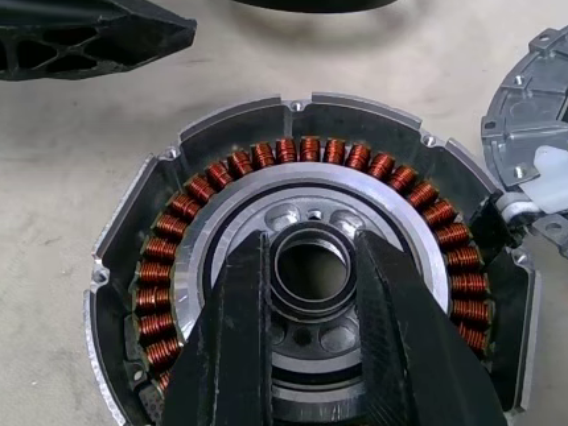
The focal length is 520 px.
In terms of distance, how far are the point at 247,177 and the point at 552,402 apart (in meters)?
0.082

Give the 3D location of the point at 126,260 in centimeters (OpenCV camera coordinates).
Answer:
(-3.4, 1.0, 11.1)

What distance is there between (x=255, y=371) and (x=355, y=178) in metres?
0.065

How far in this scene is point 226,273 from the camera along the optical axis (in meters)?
0.085

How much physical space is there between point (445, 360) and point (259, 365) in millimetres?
24

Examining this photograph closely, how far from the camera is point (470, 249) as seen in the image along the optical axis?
112 millimetres

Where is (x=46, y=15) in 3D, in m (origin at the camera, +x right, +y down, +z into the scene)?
(-0.048, -0.040, 0.100)

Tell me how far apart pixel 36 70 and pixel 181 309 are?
0.065m

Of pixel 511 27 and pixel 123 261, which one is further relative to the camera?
pixel 511 27

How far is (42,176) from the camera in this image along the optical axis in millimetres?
144

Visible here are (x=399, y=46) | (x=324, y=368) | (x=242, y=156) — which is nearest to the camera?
(x=324, y=368)

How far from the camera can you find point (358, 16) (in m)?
0.182

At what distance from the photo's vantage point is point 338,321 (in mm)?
98

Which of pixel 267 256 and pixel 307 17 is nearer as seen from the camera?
pixel 267 256

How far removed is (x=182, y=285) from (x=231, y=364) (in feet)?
0.145

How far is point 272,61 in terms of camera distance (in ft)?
0.560

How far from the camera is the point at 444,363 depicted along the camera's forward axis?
6.9 cm

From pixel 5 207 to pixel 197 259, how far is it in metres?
0.065

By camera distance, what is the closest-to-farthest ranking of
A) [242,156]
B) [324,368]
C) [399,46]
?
[324,368] < [242,156] < [399,46]

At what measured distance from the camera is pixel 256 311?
2.99 inches

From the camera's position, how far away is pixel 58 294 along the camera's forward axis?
0.127 metres

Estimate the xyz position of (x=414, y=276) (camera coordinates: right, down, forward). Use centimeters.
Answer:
(2.0, 1.0, 8.3)
